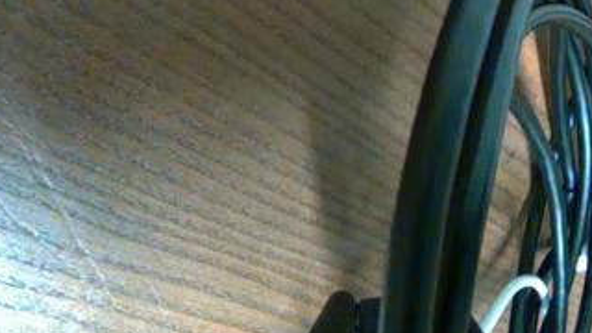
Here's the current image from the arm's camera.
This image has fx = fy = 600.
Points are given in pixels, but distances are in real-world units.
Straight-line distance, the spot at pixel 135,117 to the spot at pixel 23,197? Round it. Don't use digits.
one inch
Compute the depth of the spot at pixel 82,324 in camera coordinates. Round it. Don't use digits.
five inches
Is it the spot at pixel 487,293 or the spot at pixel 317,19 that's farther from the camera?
the spot at pixel 487,293
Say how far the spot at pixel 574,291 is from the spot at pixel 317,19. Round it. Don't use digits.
five inches
